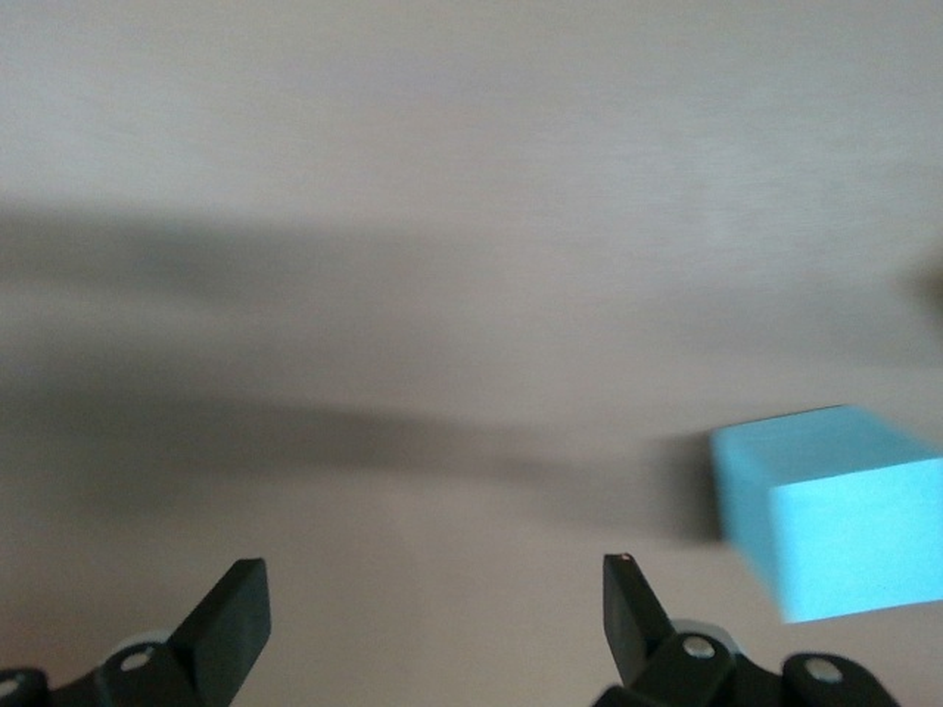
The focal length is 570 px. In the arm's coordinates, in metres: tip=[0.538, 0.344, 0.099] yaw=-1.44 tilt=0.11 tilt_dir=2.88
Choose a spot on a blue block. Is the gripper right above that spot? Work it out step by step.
Blue block: pixel (830, 494)
Spot straight below the gripper: (459, 435)
Error right in the image ~ 0.139 m
Error up in the image ~ -0.002 m
Image right, in the arm's axes = (cos(yaw), sin(yaw)) = (cos(-1.44), sin(-1.44)) = (0.130, -0.991)
Image up, in the arm's axes = (-sin(yaw), cos(yaw)) = (0.991, 0.130)
Move = error right * image right + error up * image up = 0.139 * (0.130, -0.991) + (-0.002) * (0.991, 0.130) = (0.016, -0.138) m
Target = tip + move = (0.538, 0.344) + (0.016, -0.138) = (0.554, 0.206) m
Distance to move = sqrt(0.016**2 + (-0.138)**2) = 0.139 m
Lined up (within 0.02 m)? 0.139 >= 0.02, so no
